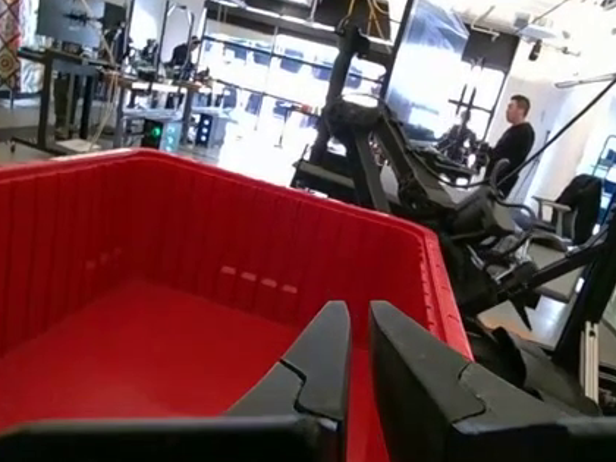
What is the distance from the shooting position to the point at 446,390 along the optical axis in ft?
0.211

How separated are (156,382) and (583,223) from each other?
400.5 centimetres

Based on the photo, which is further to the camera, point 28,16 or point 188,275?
point 28,16

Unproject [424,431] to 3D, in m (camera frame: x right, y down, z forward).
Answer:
(0.017, 0.029, 0.068)

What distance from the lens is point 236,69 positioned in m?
5.261

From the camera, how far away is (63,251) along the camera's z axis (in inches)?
20.40

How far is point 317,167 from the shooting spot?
133.1cm

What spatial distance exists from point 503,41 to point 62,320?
563.9 cm

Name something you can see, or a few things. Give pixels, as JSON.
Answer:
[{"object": "person", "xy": [515, 134]}]

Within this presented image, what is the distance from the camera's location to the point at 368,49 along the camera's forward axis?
1294 mm

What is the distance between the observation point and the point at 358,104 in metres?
0.862

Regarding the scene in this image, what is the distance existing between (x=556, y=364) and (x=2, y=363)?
79.0cm

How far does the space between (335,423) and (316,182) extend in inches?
49.75

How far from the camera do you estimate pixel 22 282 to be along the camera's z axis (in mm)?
468

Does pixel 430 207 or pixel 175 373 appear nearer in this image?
pixel 175 373

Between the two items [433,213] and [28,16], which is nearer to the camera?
[433,213]

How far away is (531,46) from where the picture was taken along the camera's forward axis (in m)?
5.019

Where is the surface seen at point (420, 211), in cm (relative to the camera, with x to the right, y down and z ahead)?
(17.6, -3.0, 74.2)
